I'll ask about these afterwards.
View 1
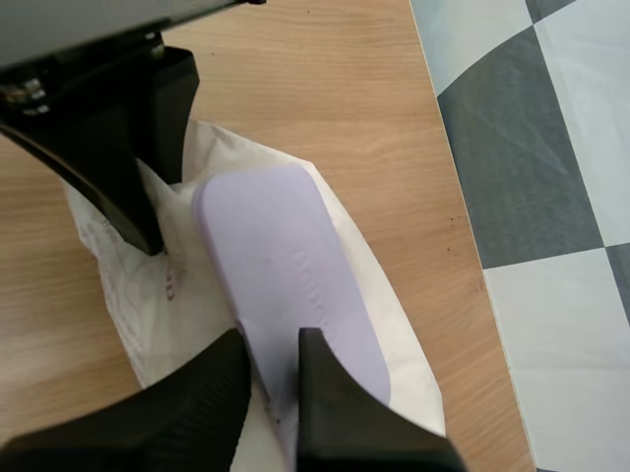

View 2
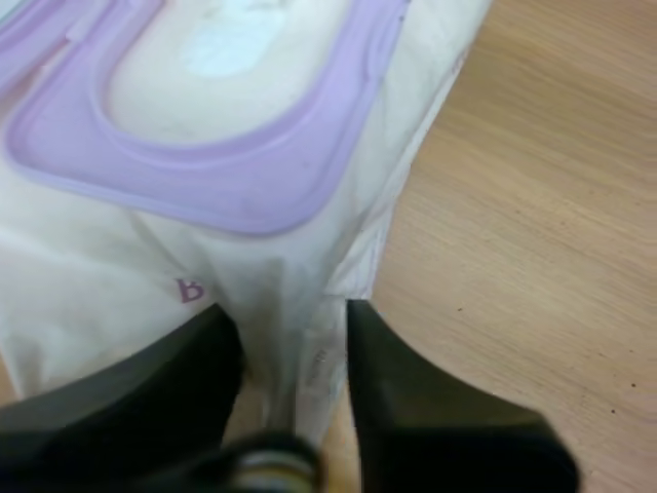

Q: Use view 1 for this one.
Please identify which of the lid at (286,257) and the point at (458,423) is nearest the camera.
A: lid at (286,257)
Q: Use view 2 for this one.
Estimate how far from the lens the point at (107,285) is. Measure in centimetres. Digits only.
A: 12.2
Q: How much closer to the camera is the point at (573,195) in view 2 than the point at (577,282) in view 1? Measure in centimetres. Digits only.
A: 7.8
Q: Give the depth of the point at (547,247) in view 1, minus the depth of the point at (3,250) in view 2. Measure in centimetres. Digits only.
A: 15.0
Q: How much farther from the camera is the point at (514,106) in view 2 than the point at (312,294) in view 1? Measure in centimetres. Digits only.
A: 6.0
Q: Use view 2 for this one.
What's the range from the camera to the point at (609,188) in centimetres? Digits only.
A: 18.7
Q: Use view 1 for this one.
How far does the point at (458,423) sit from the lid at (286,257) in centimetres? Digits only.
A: 20.9
